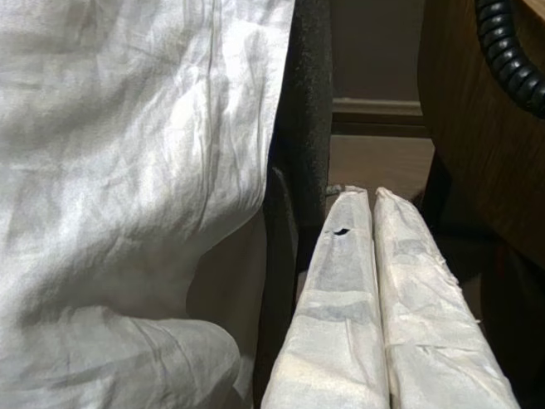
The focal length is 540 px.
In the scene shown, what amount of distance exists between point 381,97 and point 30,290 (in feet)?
2.64

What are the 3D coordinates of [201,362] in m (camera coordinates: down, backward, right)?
(0.068, -0.233, -0.029)

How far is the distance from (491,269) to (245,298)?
511 millimetres

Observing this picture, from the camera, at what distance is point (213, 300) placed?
1.086 feet

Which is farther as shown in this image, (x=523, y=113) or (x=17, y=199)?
(x=523, y=113)

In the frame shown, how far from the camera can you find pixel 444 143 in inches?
13.91

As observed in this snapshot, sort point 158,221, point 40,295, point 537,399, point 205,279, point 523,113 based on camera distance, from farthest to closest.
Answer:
point 537,399 → point 205,279 → point 523,113 → point 158,221 → point 40,295

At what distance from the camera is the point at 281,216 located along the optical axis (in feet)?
1.88

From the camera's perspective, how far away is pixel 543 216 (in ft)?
0.94

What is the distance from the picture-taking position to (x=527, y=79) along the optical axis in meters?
0.21

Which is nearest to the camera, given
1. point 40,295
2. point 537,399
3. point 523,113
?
point 40,295

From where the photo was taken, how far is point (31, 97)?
0.18 m

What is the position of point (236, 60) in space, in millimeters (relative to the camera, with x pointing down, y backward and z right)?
(-67, -258, -15)

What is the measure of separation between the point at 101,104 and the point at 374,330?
149mm

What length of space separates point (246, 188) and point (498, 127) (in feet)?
0.46

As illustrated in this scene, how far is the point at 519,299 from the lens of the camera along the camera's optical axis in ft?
2.43

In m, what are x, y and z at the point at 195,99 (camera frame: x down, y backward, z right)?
(-0.044, -0.236, -0.031)

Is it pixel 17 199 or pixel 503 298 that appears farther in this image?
pixel 503 298

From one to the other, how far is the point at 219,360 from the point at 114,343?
0.07 m

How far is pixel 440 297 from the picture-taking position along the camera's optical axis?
9.1 cm

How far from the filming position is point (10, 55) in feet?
0.57

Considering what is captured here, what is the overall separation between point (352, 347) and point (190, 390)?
0.16 metres
